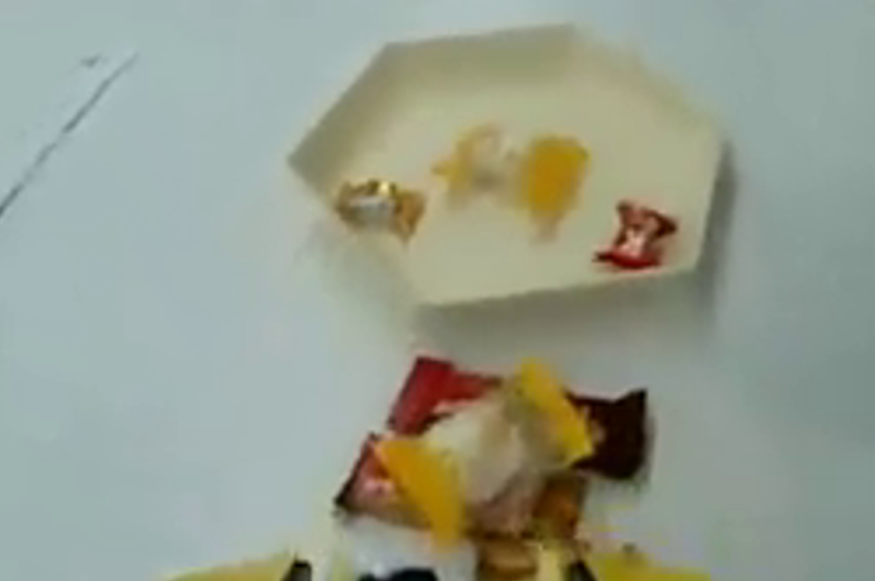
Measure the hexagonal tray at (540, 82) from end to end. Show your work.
Actual size: about 21.5 cm
Endpoints: (308, 187), (722, 140)
Size in pixels = sqrt((722 - 308)^2 + (187 - 140)^2) = 417 px
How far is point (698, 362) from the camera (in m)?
0.30
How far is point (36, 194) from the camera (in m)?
0.41
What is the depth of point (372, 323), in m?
0.33
